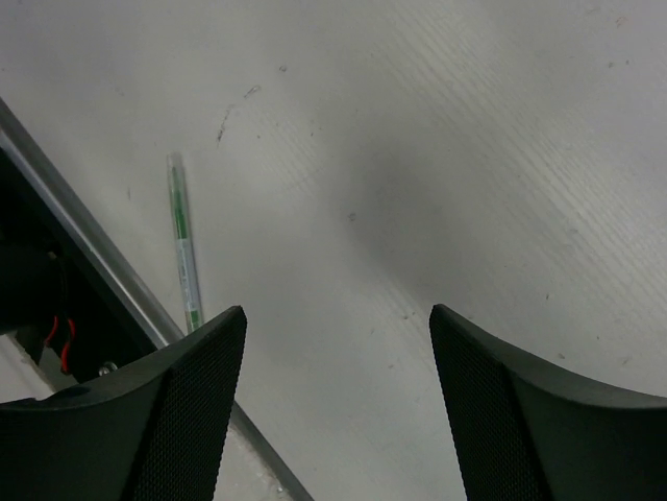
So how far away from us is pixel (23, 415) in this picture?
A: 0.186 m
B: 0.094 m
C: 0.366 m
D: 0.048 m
D
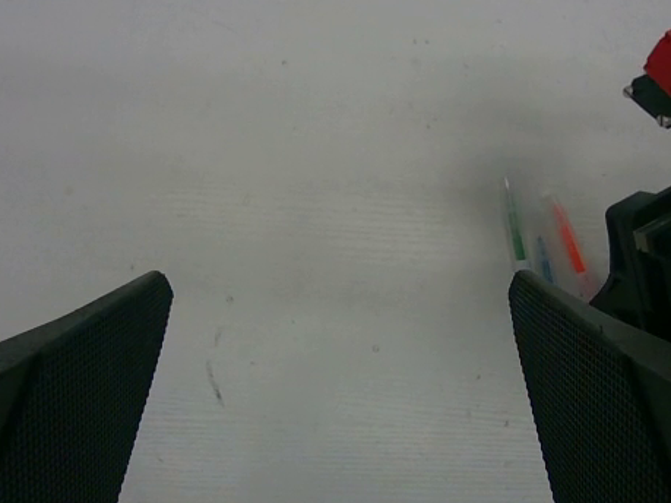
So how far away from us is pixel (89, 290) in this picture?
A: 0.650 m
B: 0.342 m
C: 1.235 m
B
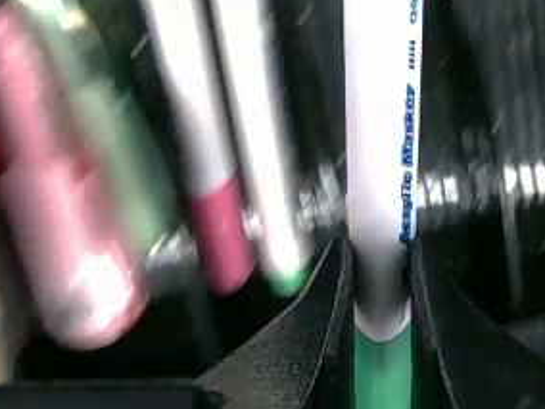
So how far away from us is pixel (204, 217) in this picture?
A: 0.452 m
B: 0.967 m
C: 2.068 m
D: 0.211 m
D
